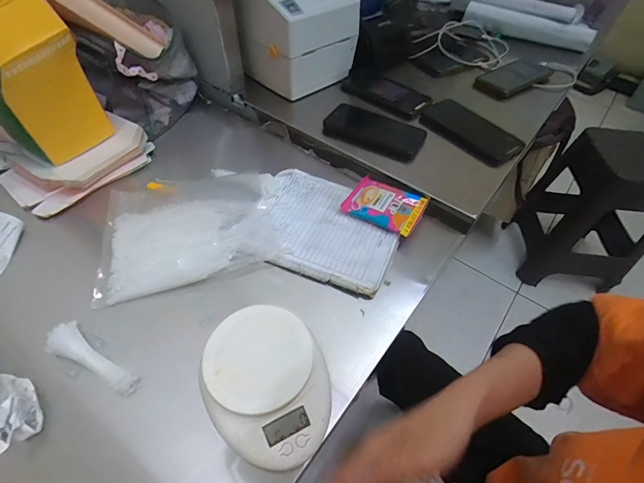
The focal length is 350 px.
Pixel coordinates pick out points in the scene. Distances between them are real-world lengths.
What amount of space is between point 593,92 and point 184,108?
7.470ft

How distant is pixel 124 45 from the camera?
1.713ft

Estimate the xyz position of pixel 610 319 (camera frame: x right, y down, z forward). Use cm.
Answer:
(27.1, 7.3, 32.5)

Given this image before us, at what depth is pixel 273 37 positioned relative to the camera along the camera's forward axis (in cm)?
59.5

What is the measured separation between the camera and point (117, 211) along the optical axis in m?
0.472

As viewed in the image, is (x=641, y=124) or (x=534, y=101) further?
(x=641, y=124)

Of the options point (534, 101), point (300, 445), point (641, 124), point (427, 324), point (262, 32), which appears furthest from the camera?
point (641, 124)

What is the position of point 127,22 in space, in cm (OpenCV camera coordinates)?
(-30.6, -34.5, 54.6)

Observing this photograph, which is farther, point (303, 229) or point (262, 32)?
point (262, 32)

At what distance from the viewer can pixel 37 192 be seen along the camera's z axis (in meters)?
0.514

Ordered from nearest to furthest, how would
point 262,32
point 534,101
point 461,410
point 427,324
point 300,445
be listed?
point 461,410 < point 300,445 < point 262,32 < point 534,101 < point 427,324

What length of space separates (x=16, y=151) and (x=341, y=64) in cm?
57.8

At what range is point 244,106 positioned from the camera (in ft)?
2.174

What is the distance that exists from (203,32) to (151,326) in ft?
1.683

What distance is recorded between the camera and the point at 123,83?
0.582 meters

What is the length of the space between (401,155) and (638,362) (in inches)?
15.82

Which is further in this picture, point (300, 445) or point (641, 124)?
point (641, 124)

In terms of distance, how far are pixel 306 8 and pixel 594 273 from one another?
129.6 cm

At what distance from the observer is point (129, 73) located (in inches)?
20.96

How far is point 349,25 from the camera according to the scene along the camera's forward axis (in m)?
0.632

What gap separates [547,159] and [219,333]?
1177mm

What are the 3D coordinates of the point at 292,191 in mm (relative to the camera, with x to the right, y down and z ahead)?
(-45, -76, 531)

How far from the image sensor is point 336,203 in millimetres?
517
